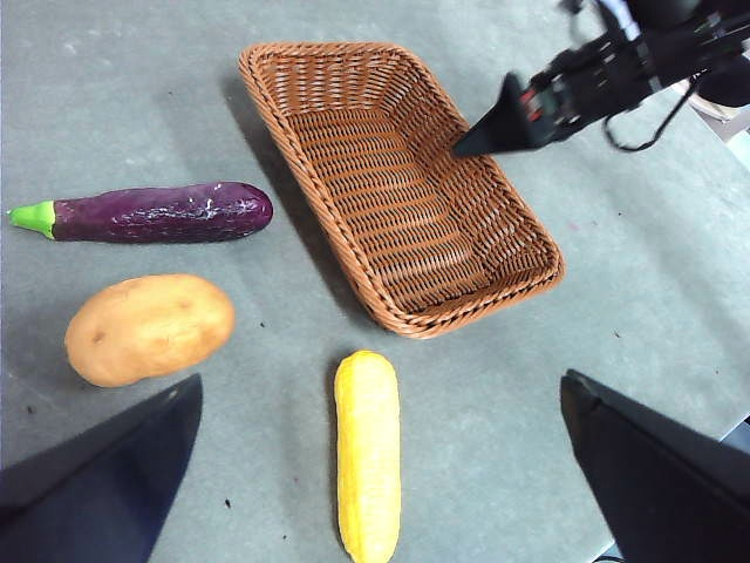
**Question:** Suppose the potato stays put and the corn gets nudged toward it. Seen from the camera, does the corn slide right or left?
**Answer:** Left.

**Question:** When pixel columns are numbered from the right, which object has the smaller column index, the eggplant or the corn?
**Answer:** The corn.

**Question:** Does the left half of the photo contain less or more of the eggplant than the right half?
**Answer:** More.

